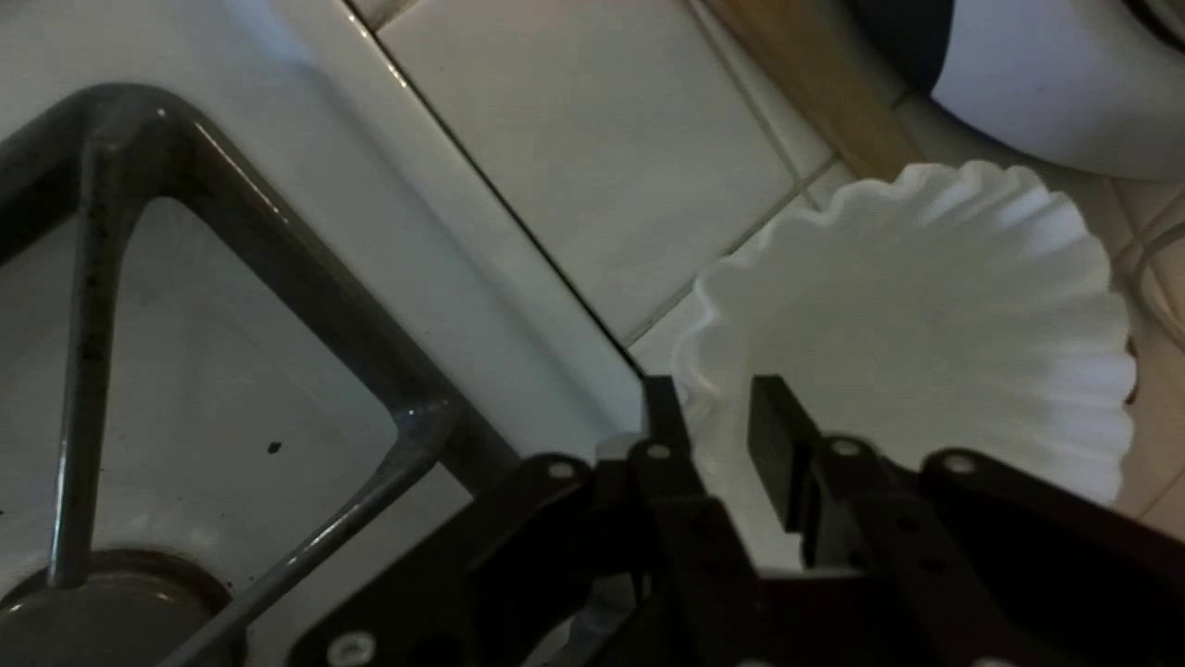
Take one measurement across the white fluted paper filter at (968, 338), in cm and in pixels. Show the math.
True span ≈ 11.9 cm
Edges: (676, 375), (1127, 319)
Span in the image = √((1127 - 676)² + (375 - 319)²) = 454 px
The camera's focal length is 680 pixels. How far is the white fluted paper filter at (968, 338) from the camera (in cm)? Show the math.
Depth = focal length · true span / span in the image = 680 · 11.9 / 454 = 17.8 cm
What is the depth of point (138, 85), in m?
0.168
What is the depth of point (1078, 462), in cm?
18.3
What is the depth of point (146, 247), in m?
0.194
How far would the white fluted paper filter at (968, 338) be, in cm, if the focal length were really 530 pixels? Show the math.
Depth = focal length · true span / span in the image = 530 · 11.9 / 454 = 13.9 cm
